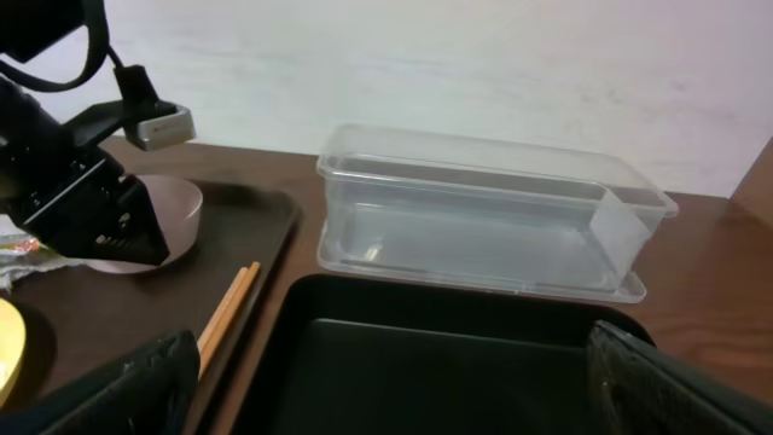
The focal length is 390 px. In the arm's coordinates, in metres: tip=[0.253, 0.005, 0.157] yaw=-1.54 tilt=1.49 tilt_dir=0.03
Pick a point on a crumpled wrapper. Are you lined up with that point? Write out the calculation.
Crumpled wrapper: pixel (18, 249)
Where the gripper would land, going straight down: below the image
Gap right in the image ≈ -0.302 m
Gap up in the image ≈ 0.203 m
Image right, in the arm's axes = (cos(yaw), sin(yaw)) = (cos(-1.54), sin(-1.54)) = (0.031, -1.000)
Image up, in the arm's axes = (-sin(yaw), cos(yaw)) = (1.000, 0.031)
Move = gap right · image right + gap up · image up = -0.302 · (0.031, -1.000) + 0.203 · (1.000, 0.031) = (0.194, 0.308) m
Goal = tip + move = (0.253, 0.005) + (0.194, 0.308) = (0.447, 0.313) m
Distance to move = √(0.194² + 0.308²) = 0.364 m
Lined up (within 0.02 m)? 0.364 ≥ 0.02, so no
